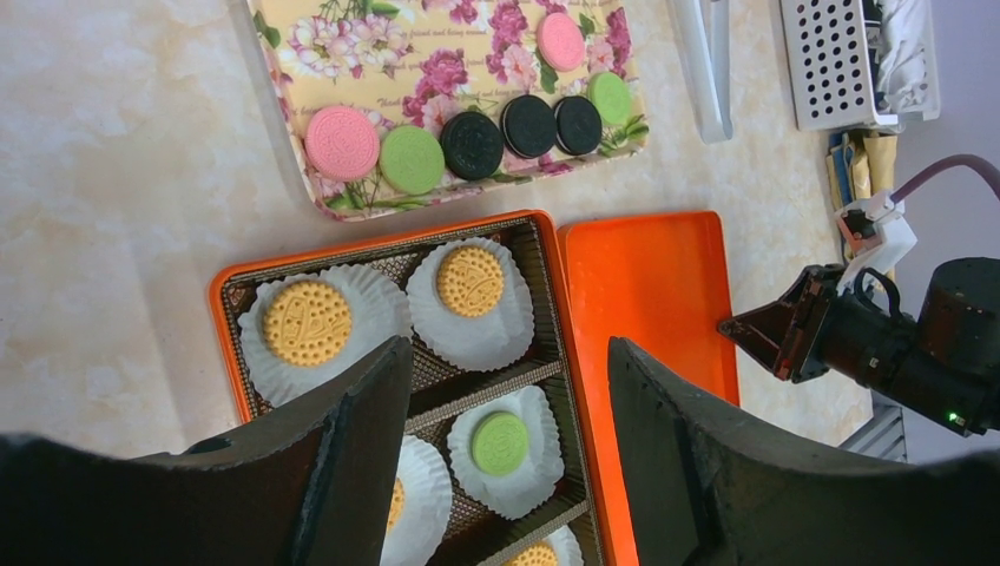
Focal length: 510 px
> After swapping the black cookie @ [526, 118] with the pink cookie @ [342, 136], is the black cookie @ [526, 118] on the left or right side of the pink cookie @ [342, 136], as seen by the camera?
Left.
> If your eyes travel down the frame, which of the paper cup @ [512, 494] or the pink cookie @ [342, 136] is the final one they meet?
The paper cup.
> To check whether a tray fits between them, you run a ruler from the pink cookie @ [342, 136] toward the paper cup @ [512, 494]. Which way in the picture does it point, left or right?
Right.
